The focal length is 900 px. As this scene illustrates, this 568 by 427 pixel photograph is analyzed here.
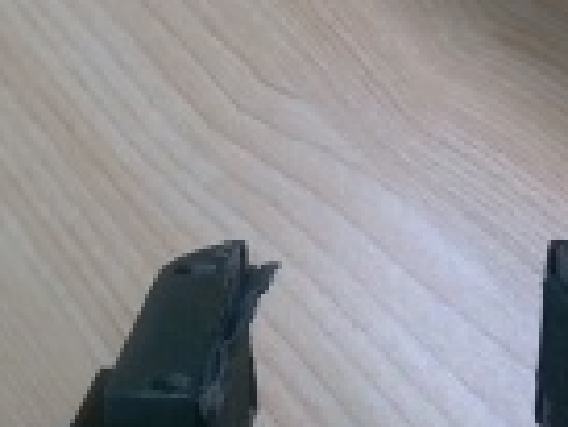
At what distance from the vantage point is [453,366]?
185 millimetres

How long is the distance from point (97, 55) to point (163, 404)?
0.679ft

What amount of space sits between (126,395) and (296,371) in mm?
123

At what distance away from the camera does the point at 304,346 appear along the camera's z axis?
196 mm

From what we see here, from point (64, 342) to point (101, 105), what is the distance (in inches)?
2.85

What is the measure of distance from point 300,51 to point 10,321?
0.336ft

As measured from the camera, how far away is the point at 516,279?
0.630 feet

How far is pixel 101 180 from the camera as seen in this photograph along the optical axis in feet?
0.782

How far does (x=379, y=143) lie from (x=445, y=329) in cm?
5.4

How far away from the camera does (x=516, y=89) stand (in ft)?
0.722

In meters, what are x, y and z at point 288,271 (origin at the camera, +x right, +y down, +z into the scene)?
(0.001, 0.014, 0.208)

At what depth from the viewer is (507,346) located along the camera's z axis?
0.184 metres

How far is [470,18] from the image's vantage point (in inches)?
9.32

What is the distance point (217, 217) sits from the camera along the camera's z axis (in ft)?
0.730

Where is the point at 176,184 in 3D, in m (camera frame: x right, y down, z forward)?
(-0.027, -0.007, 0.231)

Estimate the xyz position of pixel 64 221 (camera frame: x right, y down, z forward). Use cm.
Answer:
(-5.6, 0.2, 23.4)

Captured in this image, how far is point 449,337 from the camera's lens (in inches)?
7.43
